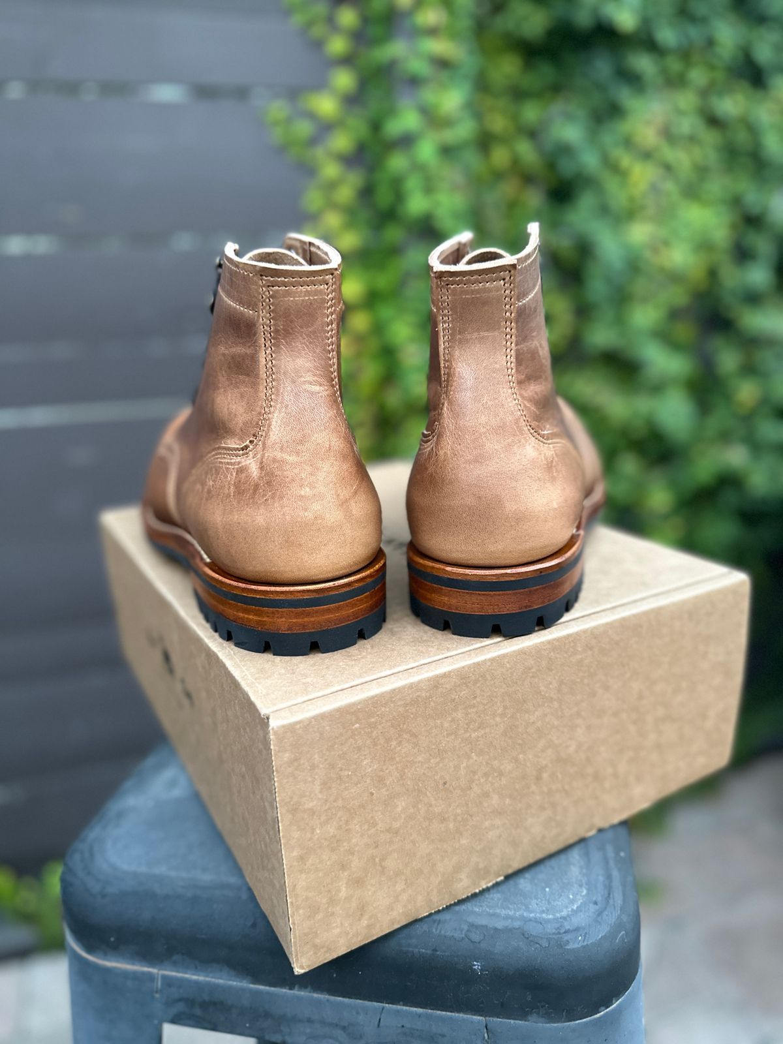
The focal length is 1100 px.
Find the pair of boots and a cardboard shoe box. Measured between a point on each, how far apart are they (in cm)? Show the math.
Pair of boots: at (318, 488), depth ~ 47.9 cm
Cardboard shoe box: at (436, 730), depth ~ 48.3 cm
Offset in the image plane ~ 11.9 cm
Depth offset = 48.3 - 47.9 = 0.4 cm
Distance = sqrt(offset in the image plane**2 + depth offset**2) = sqrt(11.9**2 + 0.4**2) = 11.9 cm
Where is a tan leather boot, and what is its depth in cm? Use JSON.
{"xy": [271, 467], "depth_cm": 48.0}
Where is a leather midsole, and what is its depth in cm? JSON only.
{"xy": [275, 595], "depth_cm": 48.6}
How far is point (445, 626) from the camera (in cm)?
51.5
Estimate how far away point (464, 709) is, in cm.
48.8
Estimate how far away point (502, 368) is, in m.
0.487
